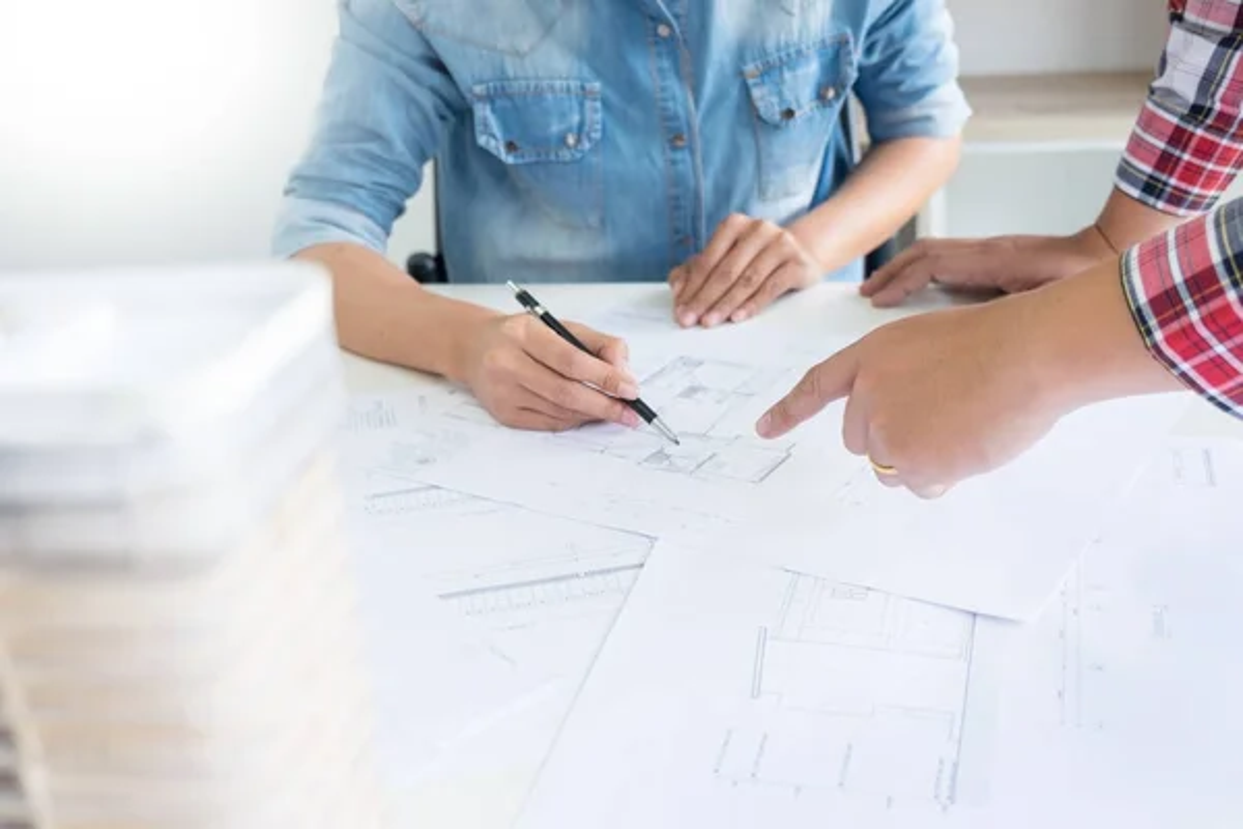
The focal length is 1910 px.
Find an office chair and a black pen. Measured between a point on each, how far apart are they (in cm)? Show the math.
Office chair: at (854, 137), depth ~ 168.9 cm
Black pen: at (581, 347), depth ~ 123.0 cm
Difference across the image ~ 30.6 cm
Depth difference = 168.9 - 123.0 = 45.9 cm
Distance = sqrt(difference across the image**2 + depth difference**2) = sqrt(30.6**2 + 45.9**2) = 55.2 cm
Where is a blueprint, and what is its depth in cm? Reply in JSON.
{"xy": [804, 488], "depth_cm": 110.9}
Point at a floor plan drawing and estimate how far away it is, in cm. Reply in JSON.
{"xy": [504, 566], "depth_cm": 104.9}
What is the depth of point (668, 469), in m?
1.14
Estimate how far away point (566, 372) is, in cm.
120.0
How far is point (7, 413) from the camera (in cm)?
67.9
